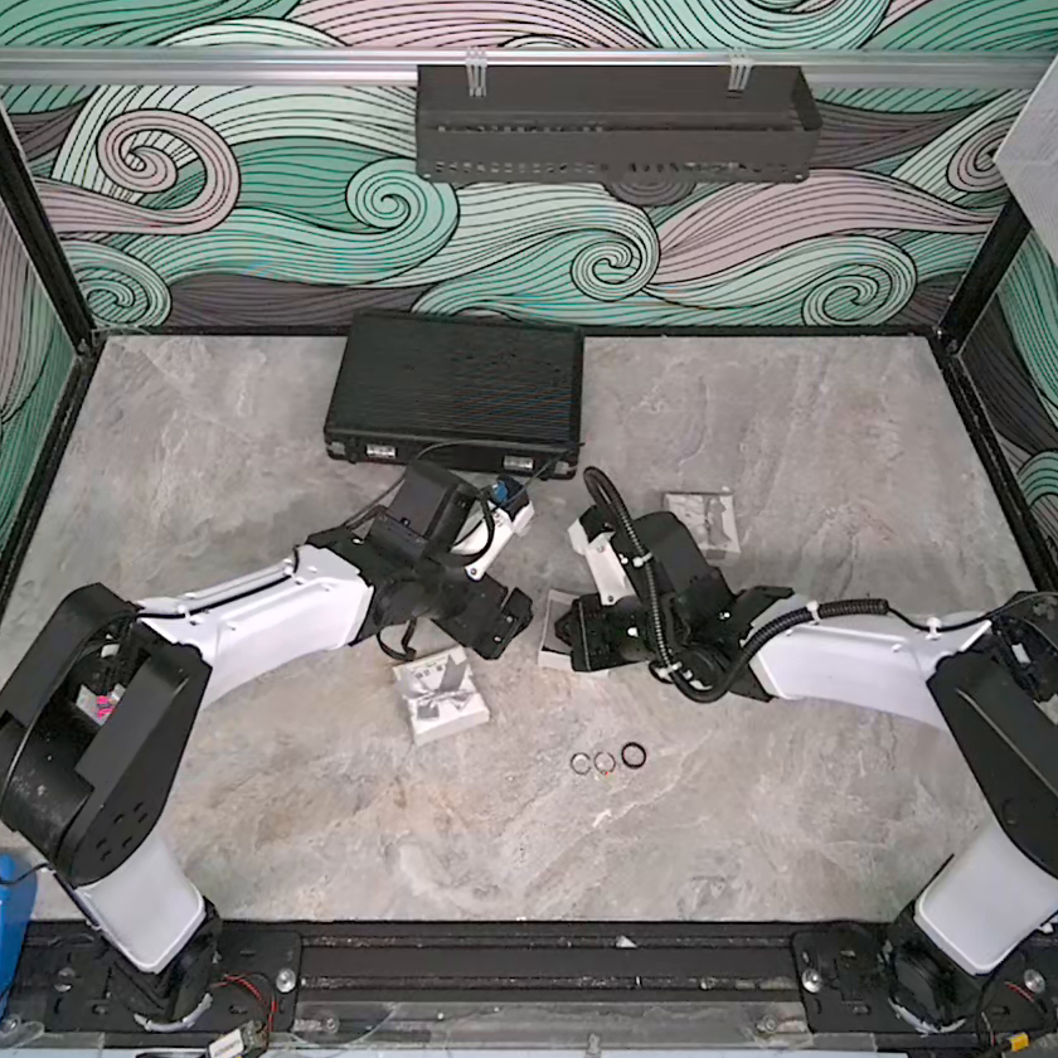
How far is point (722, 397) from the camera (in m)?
1.168
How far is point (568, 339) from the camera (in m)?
1.160
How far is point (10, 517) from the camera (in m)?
1.099
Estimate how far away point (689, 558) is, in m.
0.733
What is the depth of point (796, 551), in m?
1.014
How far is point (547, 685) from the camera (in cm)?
92.0
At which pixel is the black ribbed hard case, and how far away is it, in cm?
(509, 370), 111.0 cm
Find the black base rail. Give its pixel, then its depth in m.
(844, 981), 0.741 m
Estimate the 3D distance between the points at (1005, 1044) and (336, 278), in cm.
102.8
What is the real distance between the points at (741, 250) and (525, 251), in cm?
28.1
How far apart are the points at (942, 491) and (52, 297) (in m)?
1.137
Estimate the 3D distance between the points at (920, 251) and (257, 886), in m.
1.066
